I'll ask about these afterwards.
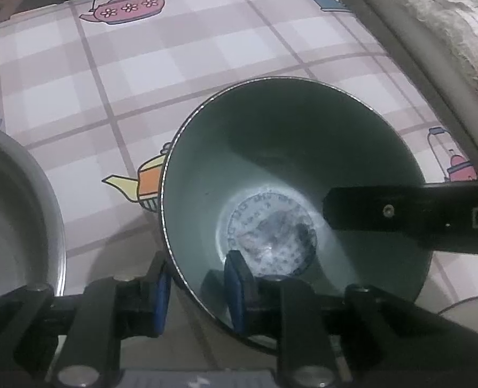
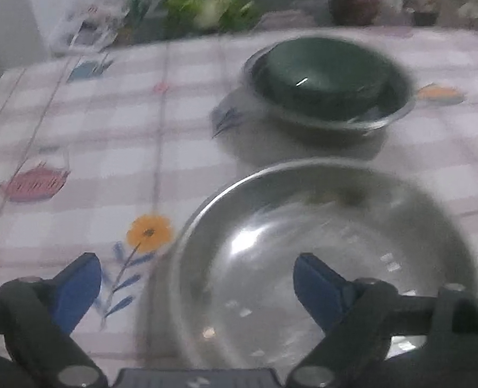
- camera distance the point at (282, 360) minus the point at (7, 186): -4.5 inches
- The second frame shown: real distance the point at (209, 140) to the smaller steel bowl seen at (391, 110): 6.8 inches
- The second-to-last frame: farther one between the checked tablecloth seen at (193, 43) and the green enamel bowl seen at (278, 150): the checked tablecloth
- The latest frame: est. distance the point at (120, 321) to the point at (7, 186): 7.6 inches
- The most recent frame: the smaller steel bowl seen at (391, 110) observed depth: 13.3 inches
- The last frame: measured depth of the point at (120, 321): 9.6 inches
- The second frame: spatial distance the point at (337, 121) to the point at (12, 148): 13.0 inches
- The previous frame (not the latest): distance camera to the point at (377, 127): 6.6 inches
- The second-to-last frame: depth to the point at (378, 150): 6.8 inches
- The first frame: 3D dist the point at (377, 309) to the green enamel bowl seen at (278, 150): 4.5 inches
